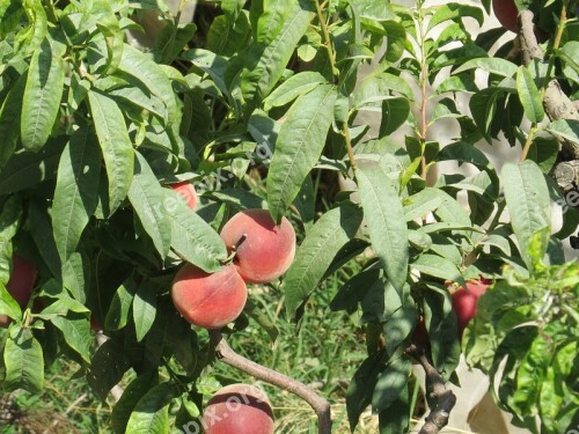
Quick one: depth of the green leaf near [299, 147]? Answer in meters.

1.4 metres.

Say the depth of the nectarine near [237, 421]. Answer in meters.

1.6 metres.

I'm wondering whether the green leaf near [299, 147] is less wide than 0.09 metres. Yes or no?

Yes.

